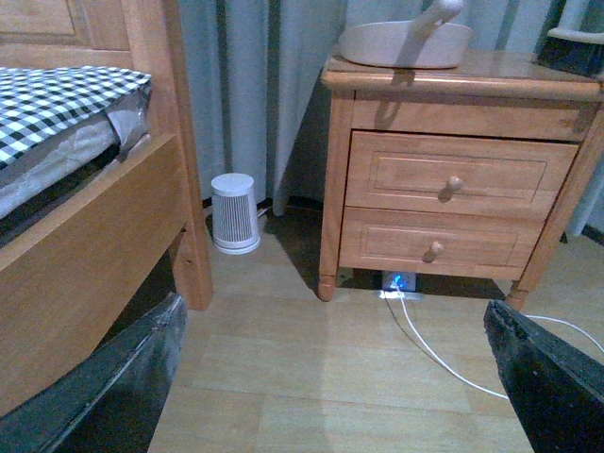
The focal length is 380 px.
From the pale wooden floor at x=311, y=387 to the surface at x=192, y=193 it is 41.4 cm.
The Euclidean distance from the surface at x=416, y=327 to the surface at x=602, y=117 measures 50.3 cm.
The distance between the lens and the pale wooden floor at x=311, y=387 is 68.9 cm.
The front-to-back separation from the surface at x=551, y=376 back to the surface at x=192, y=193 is 60.2 cm.
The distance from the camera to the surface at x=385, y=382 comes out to 69.9 cm.
